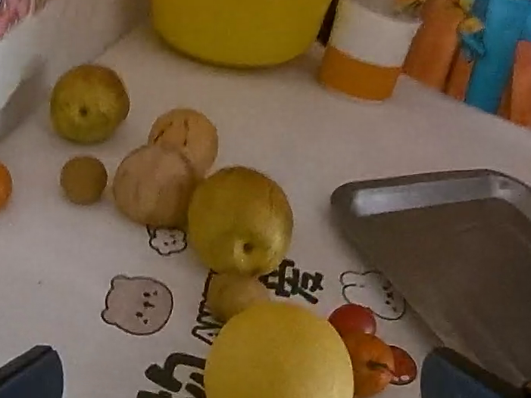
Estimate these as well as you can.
Operator: How far into the scene is the green pear near (88,104), counting from the camera? Use cm.
Robot: 33.4
Operator: How wide do my fingers need to spread to hold the larger pear near (242,219)? Use cm.
Robot: 5.2
Operator: Of the two, the larger pear near (242,219) and the yellow bowl, which one is farther back?
Robot: yellow bowl
Operator: What is the Euclidean distance between the little brown fruit near (84,181) and the metal tray near (526,289)? Use cm.
Robot: 28.5
Operator: From this vantage point, how far off is the metal tray? Use cm.
Robot: 33.6
Operator: depth check: the little brown fruit vs the lemon, which is farther
Robot: little brown fruit
